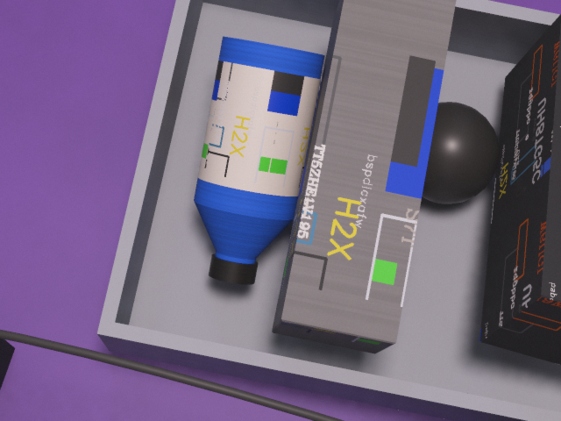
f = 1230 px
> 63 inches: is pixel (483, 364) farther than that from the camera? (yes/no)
No.
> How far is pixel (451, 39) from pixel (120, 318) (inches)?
~11.6 inches.
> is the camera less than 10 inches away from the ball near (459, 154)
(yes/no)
No.
